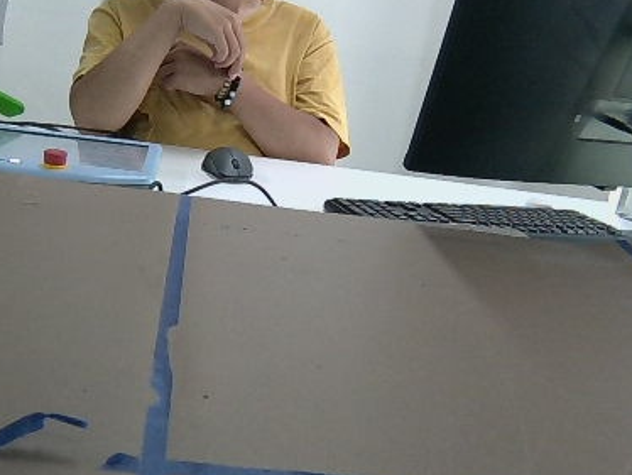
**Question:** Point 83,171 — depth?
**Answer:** 96.3 cm

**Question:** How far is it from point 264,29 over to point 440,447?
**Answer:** 110.1 cm

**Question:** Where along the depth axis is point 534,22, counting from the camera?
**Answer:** 73.4 cm

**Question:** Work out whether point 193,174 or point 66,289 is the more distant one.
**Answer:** point 193,174

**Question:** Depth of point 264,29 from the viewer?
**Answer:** 135.0 cm

